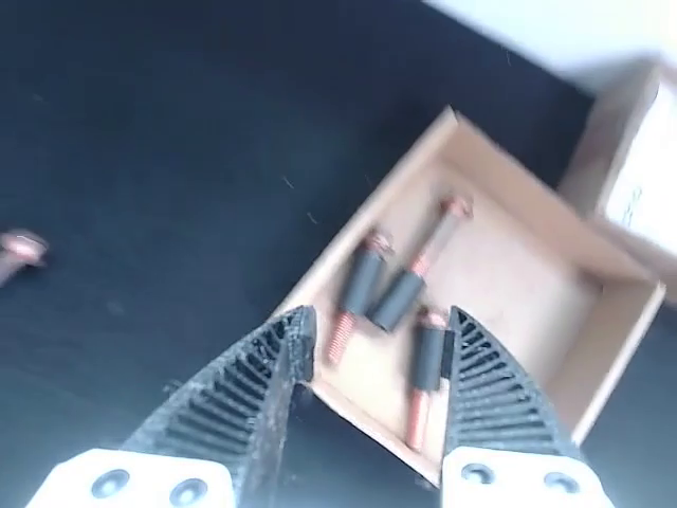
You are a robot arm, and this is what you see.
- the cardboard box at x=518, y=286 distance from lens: 29.8 centimetres.
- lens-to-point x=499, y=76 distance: 33.6 centimetres.
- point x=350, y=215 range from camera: 30.1 centimetres.
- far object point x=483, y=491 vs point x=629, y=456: Point x=629, y=456.
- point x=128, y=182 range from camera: 28.6 centimetres.
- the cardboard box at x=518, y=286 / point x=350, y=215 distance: 11.3 centimetres.
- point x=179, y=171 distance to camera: 29.1 centimetres.
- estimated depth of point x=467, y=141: 27.6 centimetres.
